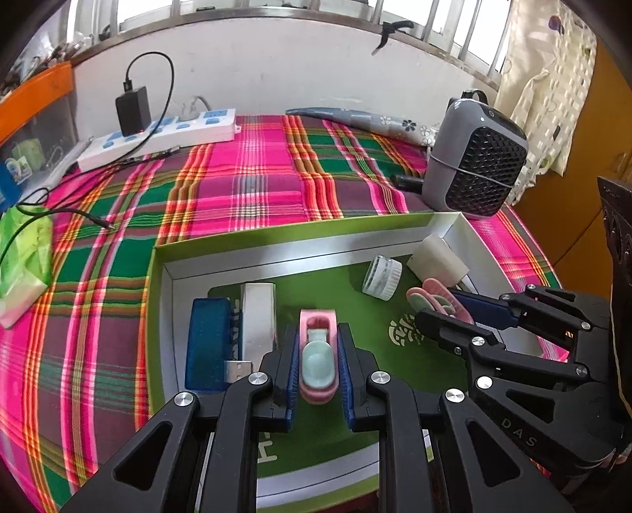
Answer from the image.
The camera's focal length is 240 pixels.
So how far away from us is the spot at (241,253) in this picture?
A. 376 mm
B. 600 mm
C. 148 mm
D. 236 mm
C
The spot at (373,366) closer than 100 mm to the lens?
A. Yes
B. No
A
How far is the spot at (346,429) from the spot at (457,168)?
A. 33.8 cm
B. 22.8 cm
B
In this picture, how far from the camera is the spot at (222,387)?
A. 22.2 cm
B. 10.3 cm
B
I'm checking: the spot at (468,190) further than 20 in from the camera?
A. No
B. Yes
A
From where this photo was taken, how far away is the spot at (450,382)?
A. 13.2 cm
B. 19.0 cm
A
